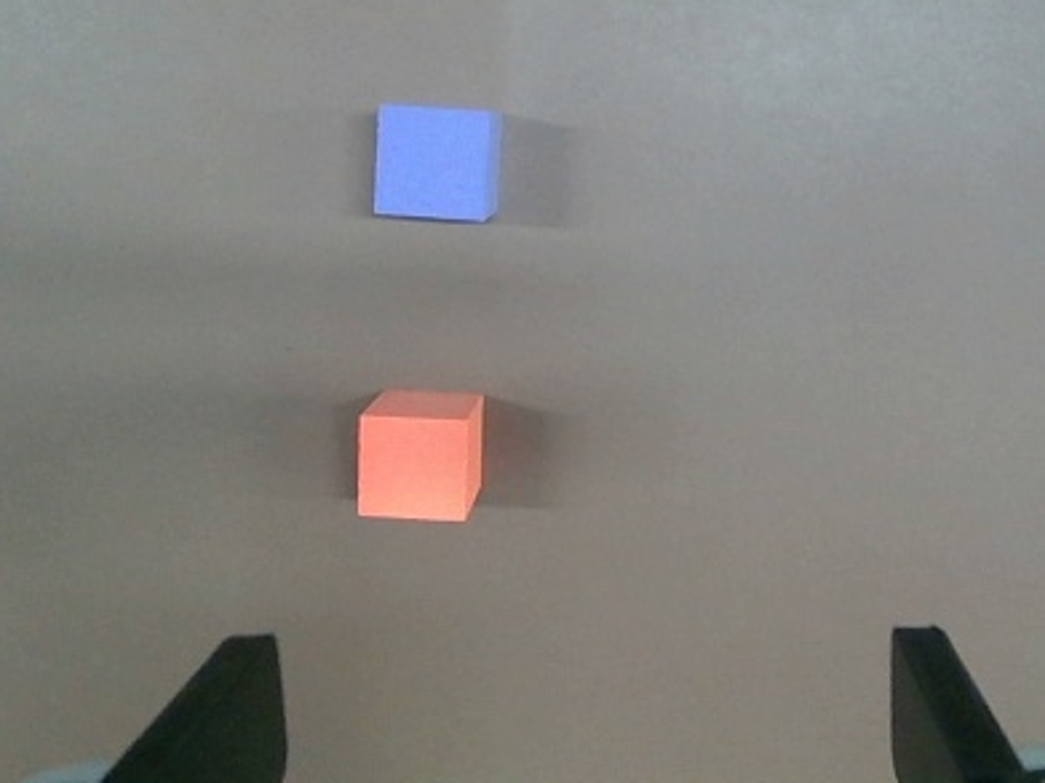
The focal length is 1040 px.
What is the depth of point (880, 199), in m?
0.633
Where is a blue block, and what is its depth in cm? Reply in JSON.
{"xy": [439, 153], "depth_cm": 56.2}
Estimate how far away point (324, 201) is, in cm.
63.1
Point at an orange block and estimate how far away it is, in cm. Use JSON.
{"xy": [420, 439], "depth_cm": 58.8}
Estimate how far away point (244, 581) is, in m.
0.667
